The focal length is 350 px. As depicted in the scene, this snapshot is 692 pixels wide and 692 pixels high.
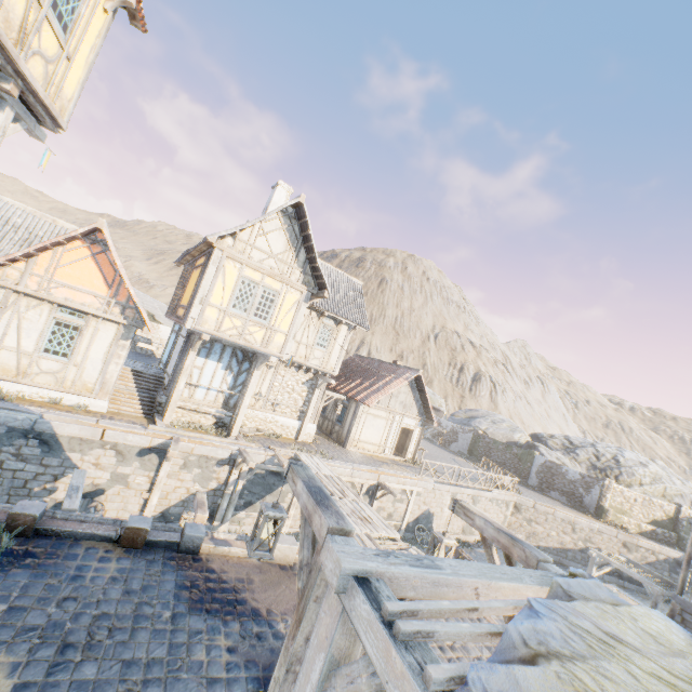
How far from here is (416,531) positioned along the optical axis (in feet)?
63.2

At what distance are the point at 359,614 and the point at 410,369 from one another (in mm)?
20943

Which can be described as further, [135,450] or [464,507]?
[135,450]

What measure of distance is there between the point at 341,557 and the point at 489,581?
4.49 feet

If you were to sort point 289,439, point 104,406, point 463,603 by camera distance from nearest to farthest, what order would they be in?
point 463,603
point 104,406
point 289,439

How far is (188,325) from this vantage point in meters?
12.3

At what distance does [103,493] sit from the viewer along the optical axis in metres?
11.5

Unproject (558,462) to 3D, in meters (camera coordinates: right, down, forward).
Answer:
(20.72, 11.34, 33.75)

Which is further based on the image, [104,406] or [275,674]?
[104,406]

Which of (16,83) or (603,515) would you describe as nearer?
(16,83)

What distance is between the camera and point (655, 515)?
90.5ft

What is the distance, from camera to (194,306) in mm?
12289

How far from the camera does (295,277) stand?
46.3 feet

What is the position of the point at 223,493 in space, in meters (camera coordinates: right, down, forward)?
(-4.78, 5.75, 13.48)

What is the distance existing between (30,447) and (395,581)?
12626mm

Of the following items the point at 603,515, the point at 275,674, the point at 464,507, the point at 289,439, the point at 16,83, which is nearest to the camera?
the point at 275,674

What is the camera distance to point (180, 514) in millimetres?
12820

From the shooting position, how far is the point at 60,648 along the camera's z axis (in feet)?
13.7

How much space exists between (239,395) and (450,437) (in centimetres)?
3098

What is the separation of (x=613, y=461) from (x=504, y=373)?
43871 millimetres

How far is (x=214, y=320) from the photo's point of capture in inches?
500

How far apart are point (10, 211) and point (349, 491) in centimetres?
1734

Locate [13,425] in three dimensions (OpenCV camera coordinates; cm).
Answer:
(-962, 230, 1001)
